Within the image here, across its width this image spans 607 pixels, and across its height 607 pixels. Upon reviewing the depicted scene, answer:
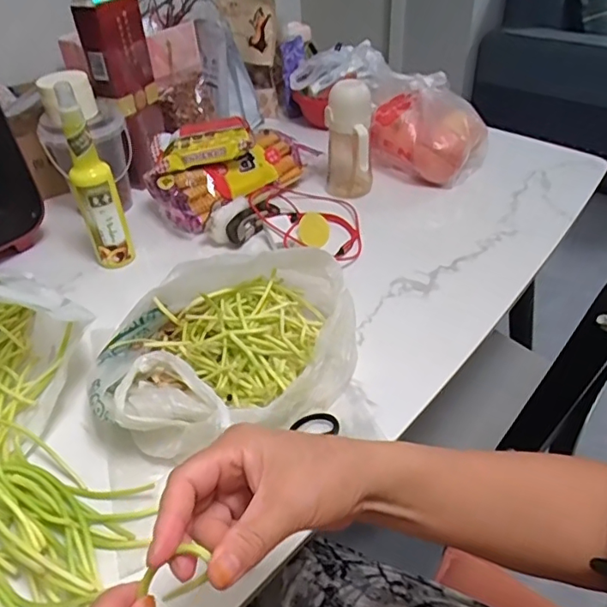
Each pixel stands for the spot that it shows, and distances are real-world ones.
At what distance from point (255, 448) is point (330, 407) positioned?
244mm

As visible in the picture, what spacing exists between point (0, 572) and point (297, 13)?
51.79 inches

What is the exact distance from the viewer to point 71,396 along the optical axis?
57.4 cm

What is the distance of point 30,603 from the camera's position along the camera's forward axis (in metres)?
0.404

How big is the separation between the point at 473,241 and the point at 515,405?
0.914ft

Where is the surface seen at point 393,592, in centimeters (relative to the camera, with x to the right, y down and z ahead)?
(9.3, 29.9, 55.3)

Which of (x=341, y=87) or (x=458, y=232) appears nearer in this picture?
(x=341, y=87)

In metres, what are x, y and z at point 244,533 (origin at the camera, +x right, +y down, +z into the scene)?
(-0.029, 0.113, 0.263)

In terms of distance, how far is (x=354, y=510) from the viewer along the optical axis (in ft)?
0.996

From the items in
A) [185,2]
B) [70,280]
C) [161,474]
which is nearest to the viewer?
[161,474]

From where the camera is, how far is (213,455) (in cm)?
28.7

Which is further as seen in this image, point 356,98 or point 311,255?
point 356,98

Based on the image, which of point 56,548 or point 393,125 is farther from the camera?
point 393,125

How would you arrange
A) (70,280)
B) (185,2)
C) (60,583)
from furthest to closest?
1. (185,2)
2. (70,280)
3. (60,583)

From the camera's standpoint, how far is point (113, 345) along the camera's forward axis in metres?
0.555

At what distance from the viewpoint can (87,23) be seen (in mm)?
771

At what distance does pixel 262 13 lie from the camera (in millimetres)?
1023

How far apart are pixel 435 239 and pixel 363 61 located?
35.6 cm

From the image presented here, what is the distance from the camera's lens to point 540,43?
75.46 inches

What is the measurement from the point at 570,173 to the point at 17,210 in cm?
84.3

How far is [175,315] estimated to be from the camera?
0.571 m

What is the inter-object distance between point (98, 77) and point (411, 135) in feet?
1.612

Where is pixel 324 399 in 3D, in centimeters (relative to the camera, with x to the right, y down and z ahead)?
(2.1, 9.6, 53.2)
